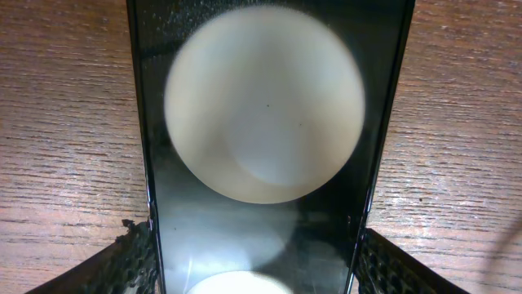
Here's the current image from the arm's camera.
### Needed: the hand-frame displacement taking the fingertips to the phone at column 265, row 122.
0.2 centimeters to the right, 4.4 centimeters up and 0.3 centimeters forward

